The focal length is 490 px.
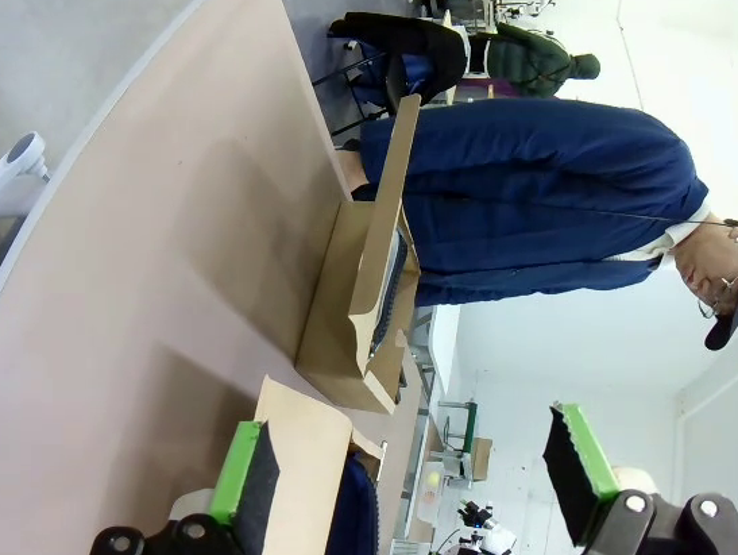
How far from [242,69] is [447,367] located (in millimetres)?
1622

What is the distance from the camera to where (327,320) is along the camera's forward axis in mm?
570

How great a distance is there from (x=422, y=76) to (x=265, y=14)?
200.7cm

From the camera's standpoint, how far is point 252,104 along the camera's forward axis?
42.8 cm

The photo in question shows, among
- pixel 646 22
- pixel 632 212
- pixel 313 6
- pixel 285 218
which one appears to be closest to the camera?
pixel 285 218

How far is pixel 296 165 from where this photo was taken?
52.2 centimetres

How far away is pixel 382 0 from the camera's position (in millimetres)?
2794

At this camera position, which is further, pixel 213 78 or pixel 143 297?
pixel 213 78

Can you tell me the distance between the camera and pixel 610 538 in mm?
80

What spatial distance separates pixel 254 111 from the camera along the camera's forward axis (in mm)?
432

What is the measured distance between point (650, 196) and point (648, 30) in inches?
130.62

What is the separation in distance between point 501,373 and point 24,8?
12.916 feet

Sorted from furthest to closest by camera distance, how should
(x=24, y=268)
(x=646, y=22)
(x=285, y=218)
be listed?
(x=646, y=22), (x=285, y=218), (x=24, y=268)

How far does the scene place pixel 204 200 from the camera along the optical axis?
0.377 meters

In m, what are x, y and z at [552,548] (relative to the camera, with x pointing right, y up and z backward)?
(1.394, -2.065, -3.155)

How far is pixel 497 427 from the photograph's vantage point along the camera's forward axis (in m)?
3.741

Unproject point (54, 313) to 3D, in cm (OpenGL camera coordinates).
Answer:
(-18.3, -1.9, -24.4)

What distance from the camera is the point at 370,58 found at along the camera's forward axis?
7.460ft

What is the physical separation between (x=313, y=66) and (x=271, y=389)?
6.668 ft

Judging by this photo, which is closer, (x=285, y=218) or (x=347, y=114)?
(x=285, y=218)

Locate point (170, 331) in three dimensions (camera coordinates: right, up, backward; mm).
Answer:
(-150, -40, -349)

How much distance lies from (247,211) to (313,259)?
15.9 cm

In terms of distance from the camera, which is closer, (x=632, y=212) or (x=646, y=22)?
(x=632, y=212)
